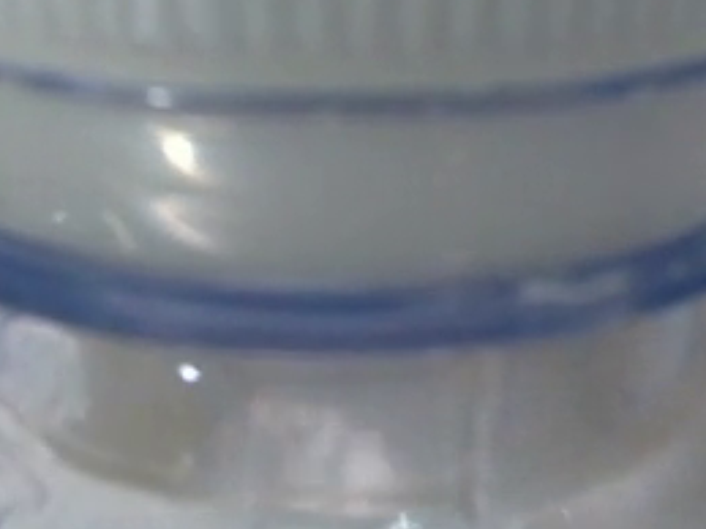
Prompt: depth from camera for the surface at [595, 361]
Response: That's 0.110 metres.

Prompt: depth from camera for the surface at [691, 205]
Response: That's 0.104 metres.

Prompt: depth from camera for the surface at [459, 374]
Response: That's 0.111 metres.

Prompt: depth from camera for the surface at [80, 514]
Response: That's 0.116 metres.

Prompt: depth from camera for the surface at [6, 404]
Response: That's 0.113 metres.

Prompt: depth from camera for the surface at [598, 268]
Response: That's 0.107 metres.

